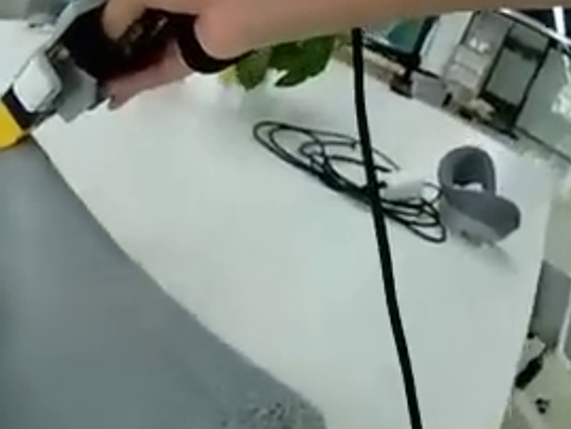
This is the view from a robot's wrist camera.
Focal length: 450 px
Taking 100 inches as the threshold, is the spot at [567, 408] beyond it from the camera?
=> no
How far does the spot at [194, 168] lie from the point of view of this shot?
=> It's 19 inches away.
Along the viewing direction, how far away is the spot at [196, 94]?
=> Close to 29 inches.
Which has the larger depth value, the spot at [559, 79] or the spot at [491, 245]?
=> the spot at [559, 79]
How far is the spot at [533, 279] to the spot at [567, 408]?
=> Looks like 56 inches.
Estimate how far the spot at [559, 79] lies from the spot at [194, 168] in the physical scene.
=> Estimated: 233 inches.
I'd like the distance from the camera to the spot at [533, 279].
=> It's about 22 inches away.
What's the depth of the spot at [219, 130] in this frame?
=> 25 inches.
